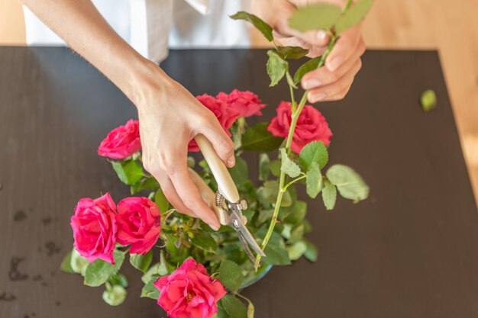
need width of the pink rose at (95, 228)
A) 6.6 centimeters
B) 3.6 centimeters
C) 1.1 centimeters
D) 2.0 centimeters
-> A)
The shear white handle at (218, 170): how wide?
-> 1.7 centimeters
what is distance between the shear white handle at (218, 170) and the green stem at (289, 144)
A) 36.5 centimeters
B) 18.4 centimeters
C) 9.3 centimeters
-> C)
